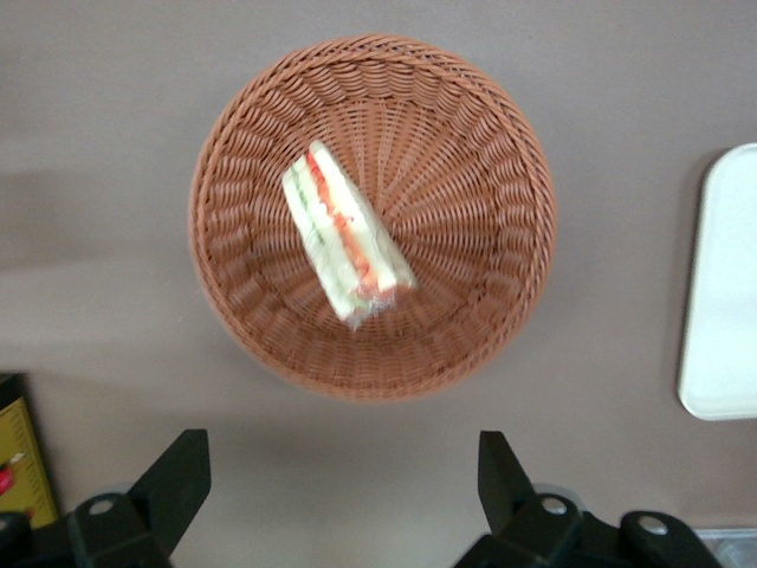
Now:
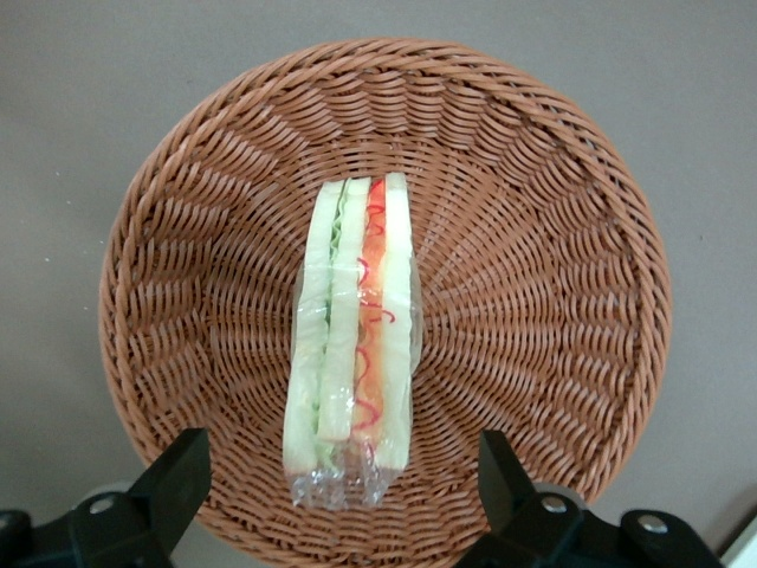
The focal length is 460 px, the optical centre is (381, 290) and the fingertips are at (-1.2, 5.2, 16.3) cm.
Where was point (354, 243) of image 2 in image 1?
[313, 195]
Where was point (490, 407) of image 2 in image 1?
[461, 265]
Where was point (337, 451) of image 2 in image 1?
[359, 294]
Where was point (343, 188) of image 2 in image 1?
[294, 169]
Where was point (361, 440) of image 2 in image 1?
[366, 282]
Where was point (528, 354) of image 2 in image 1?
[475, 219]
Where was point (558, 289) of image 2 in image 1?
[481, 169]
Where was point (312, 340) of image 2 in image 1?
[318, 254]
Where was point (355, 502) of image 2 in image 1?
[379, 308]
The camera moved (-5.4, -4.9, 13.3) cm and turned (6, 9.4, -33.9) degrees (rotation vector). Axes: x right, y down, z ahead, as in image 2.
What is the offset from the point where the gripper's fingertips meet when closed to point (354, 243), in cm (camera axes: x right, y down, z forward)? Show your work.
Same point in image 1: (313, 195)
Lens distortion: small
Without the rotation = (313, 195) rotated by (-6, -9.4, 33.9) degrees = (292, 196)
Disparity in x = 292 - 354 = -62 px
Pixels from centre = 292 - 381 = -89 px
Depth = (focal length * move right - pixels from centre * move ahead) / disparity = (460 * (-5.4) - (-89) * 13.3) / (-62) = (-2484 - (-1183.7)) / (-62) = -1300.3 / (-62) = 21.0 cm
Right of the camera = (x - centre x) * depth / focal length = (354 - 381) * 21.0 / 460 = -1.2 cm
Down from the camera = (y - centre y) * depth / focal length = (243 - 290) * 21.0 / 460 = -2.1 cm
Offset = (right, down, depth) - fingertips = (-1.2, -2.1, 21.0) - (-1.2, 5.2, 16.3) = (0.0, -7.3, 4.7) cm
Would the fingertips close on that exact spot? no
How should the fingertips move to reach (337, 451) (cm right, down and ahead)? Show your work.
Same point in image 1: (359, 294)
Lens distortion: small
Without the rotation = (359, 294) rotated by (-6, -9.4, 33.9) degrees = (274, 305)
Disparity in y = 305 - 451 = -146 px
Pixels from centre = 305 - 290 = 15 px
Depth = (focal length * move down - pixels from centre * move ahead) / disparity = (460 * (-4.9) - 15 * 13.3) / (-146) = (-2254 - 199.5) / (-146) = -2453.5 / (-146) = 16.8 cm
Right of the camera = (x - centre x) * depth / focal length = (337 - 381) * 16.8 / 460 = -1.6 cm
Down from the camera = (y - centre y) * depth / focal length = (451 - 290) * 16.8 / 460 = 5.9 cm
Offset = (right, down, depth) - fingertips = (-1.6, 5.9, 16.8) - (-1.2, 5.2, 16.3) = (-0.4, 0.7, 0.5) cm
Would the fingertips close on that exact spot? yes
